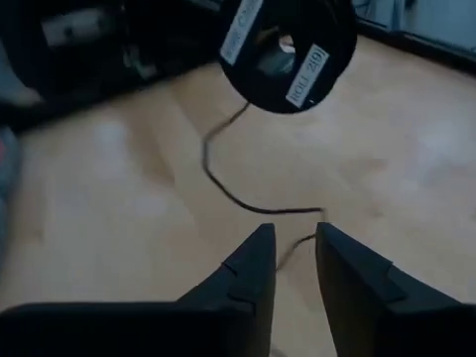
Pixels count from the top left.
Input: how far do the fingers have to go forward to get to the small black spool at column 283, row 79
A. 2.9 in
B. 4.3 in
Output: A
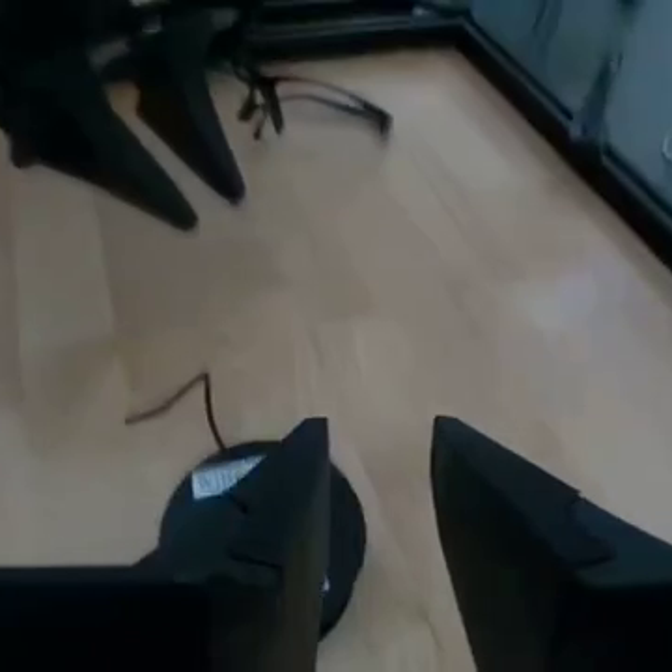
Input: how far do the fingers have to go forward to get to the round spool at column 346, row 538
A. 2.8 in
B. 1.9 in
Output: A
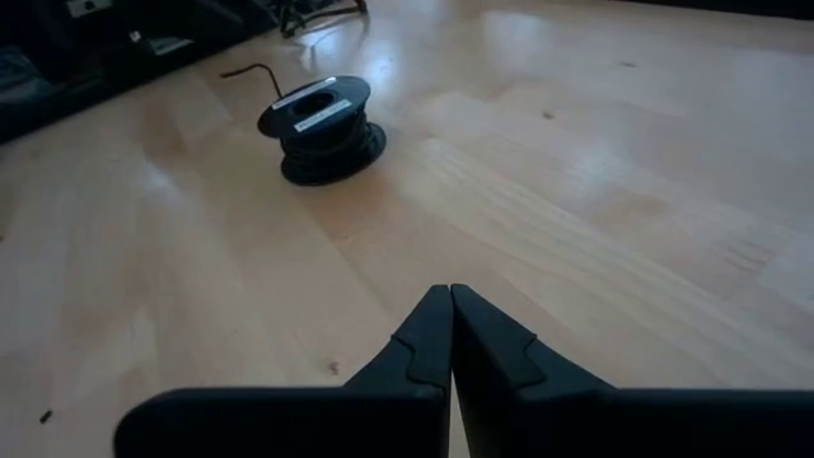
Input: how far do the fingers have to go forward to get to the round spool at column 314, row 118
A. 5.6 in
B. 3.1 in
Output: A
